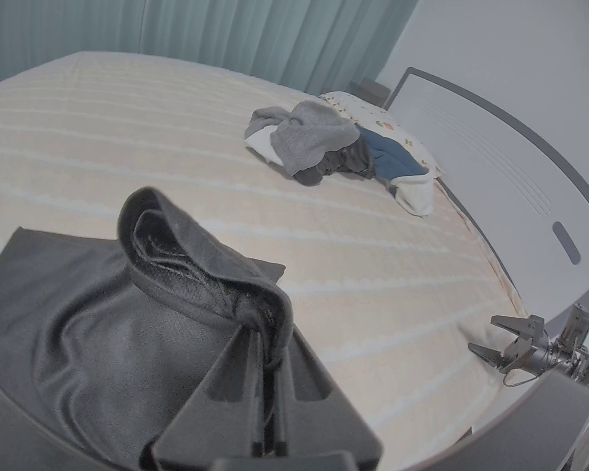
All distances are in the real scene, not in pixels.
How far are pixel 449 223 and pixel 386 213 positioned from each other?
347mm

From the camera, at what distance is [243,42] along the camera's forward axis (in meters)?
0.930

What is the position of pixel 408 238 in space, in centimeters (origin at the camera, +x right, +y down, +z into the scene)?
(23.9, 0.9, 40.6)

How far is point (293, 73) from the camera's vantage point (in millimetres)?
1176

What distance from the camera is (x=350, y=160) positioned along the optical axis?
426mm

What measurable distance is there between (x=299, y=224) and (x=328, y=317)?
0.133 meters

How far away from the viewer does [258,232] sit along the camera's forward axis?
0.252 meters

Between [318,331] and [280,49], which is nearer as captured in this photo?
[318,331]

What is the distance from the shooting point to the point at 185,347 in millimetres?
130

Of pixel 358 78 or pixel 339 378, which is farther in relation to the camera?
pixel 358 78

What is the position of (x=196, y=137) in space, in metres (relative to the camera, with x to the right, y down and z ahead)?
(-0.179, -0.181, 0.324)

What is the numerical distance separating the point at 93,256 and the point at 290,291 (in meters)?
0.200

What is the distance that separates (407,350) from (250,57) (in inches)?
62.10

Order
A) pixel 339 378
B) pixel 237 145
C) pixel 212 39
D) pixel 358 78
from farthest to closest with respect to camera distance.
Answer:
1. pixel 358 78
2. pixel 212 39
3. pixel 237 145
4. pixel 339 378

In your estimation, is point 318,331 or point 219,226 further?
point 219,226

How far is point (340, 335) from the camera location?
0.699ft

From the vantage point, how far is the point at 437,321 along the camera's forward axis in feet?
0.959

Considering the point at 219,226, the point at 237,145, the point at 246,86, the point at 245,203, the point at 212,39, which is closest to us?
the point at 219,226

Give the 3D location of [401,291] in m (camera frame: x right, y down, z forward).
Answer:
(0.165, 0.087, 0.297)

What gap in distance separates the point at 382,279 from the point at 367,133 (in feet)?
1.234

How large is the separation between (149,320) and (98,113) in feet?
1.440

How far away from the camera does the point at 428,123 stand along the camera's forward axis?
898 millimetres

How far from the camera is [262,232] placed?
0.838ft
